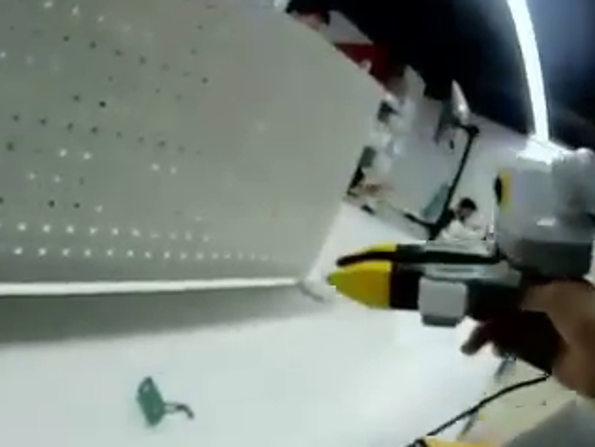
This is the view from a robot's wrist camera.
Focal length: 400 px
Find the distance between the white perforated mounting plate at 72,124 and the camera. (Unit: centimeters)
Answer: 30.9 centimeters.
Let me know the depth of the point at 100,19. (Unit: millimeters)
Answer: 287 millimeters.
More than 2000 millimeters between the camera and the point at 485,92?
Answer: Yes.
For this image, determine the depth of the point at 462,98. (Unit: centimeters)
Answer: 215.0 centimeters.
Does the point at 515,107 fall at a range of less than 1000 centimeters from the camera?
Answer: Yes.
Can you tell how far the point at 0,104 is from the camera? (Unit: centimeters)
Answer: 25.2 centimeters.
